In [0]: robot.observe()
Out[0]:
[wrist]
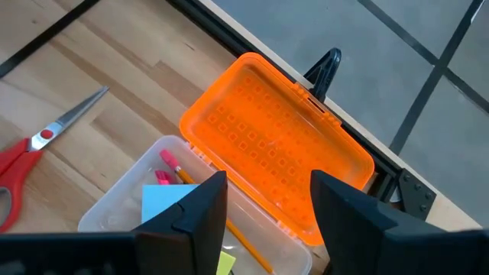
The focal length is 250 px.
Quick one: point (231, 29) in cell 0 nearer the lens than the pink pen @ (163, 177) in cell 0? nope
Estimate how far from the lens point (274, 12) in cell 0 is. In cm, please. ~129.6 cm
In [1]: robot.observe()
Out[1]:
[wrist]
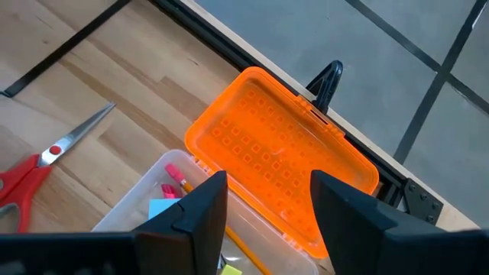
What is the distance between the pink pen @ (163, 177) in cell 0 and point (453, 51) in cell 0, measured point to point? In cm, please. ~205.6 cm
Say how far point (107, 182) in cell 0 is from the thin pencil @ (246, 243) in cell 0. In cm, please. ~17.4 cm
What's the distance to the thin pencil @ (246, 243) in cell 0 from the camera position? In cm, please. ~29.4 cm
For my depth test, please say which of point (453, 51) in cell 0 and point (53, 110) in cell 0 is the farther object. point (453, 51) in cell 0
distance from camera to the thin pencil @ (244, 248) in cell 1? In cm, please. ~29.3 cm
